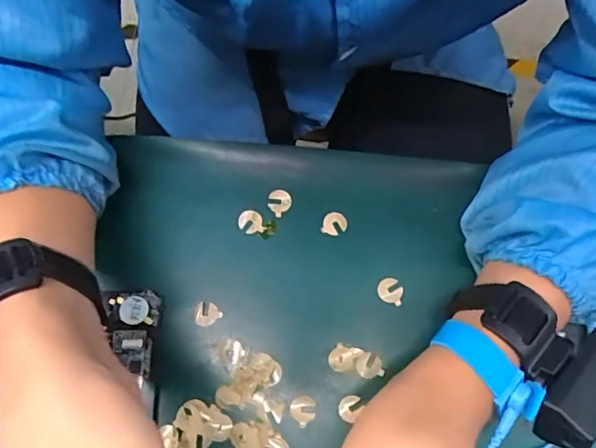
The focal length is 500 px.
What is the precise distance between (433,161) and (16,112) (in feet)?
0.941

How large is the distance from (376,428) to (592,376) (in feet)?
0.420

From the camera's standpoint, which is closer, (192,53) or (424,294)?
(424,294)

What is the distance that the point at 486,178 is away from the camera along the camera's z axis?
361mm

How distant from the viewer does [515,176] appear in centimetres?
32.7

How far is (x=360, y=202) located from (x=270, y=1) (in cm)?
15.5

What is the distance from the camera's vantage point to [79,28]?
0.319 metres

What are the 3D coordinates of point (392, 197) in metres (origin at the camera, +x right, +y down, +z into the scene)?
(0.073, -0.020, 0.380)

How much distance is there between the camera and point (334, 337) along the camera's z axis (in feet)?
1.154

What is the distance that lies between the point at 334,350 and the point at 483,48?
39.6 centimetres

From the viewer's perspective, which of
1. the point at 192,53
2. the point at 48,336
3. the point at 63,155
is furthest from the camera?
the point at 192,53

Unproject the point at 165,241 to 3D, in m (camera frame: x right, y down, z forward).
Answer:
(-0.097, 0.013, 0.376)

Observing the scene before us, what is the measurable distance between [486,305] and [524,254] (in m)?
0.040

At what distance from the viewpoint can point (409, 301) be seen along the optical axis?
0.353 m

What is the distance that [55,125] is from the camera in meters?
0.311

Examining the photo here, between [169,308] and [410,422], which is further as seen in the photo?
[169,308]

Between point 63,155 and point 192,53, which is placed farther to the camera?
point 192,53

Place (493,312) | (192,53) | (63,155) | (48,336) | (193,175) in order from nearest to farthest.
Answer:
1. (48,336)
2. (493,312)
3. (63,155)
4. (193,175)
5. (192,53)

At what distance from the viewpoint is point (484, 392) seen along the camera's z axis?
0.260 metres

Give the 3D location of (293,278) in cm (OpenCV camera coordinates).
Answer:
(-0.3, 4.0, 36.6)

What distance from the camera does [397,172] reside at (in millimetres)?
388

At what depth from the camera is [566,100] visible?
1.061ft

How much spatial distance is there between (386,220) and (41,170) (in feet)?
0.753
